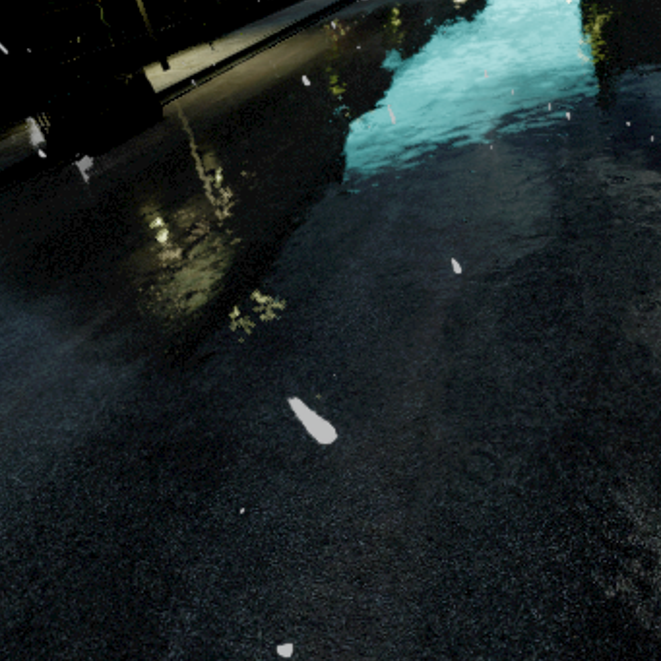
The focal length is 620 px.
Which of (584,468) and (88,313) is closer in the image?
(584,468)

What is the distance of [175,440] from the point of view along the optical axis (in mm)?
5183

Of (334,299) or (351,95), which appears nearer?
(334,299)

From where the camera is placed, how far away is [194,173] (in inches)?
429

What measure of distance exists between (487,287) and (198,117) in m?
11.1

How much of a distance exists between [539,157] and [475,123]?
7.13 feet

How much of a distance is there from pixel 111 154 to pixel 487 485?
39.1 ft

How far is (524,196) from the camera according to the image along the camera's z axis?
6.99m

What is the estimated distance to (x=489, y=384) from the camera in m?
4.63

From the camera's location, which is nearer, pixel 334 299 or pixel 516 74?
pixel 334 299

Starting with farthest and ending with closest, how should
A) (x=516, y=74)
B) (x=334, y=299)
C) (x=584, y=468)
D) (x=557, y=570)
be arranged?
(x=516, y=74) > (x=334, y=299) > (x=584, y=468) > (x=557, y=570)

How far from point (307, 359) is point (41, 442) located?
216 cm

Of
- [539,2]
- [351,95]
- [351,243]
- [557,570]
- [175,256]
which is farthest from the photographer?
[539,2]

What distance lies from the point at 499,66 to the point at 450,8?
10.8 metres

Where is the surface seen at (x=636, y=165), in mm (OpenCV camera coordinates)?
(3745, -1996, 6885)

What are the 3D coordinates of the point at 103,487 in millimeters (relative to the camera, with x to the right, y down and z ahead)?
(-1541, 1047, 4995)

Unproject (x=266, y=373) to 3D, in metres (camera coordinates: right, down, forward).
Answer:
(-0.50, 0.32, 5.56)

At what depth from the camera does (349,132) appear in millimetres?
10813

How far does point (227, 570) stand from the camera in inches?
160

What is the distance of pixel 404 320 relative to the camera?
5609 mm

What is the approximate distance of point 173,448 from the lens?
511cm

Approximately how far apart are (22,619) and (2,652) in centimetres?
18

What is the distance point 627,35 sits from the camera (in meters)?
12.2
